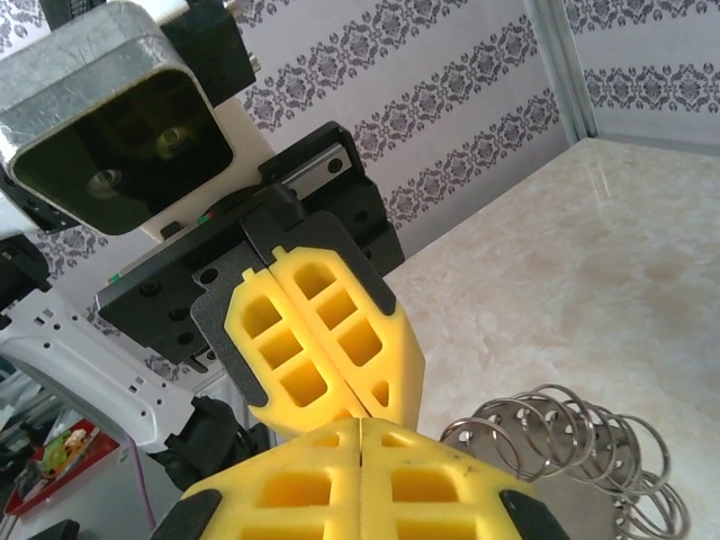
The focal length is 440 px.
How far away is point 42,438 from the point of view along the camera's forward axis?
1100mm

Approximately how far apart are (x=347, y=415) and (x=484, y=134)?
2.562ft

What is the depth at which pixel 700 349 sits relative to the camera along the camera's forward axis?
15.78 inches

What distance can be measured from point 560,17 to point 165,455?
86.1cm

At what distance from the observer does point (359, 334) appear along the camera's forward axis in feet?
0.410

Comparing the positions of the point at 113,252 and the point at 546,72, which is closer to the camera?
the point at 113,252

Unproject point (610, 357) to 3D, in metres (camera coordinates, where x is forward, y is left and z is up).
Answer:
(0.443, -0.252, -0.083)

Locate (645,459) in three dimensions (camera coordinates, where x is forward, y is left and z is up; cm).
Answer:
(35.6, -23.2, -15.1)

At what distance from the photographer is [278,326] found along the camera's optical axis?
4.86 inches

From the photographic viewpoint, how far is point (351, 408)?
0.115 metres

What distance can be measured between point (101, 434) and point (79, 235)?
1.395 feet

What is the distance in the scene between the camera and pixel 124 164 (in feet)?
0.331

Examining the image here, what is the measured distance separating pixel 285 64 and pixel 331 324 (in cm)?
64.7

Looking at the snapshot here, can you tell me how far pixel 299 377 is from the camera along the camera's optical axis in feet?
0.400

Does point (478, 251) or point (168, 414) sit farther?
point (478, 251)

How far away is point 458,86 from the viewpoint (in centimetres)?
75.6

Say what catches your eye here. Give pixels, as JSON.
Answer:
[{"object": "rings", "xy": [585, 450]}]

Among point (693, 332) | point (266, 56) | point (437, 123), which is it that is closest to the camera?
point (693, 332)
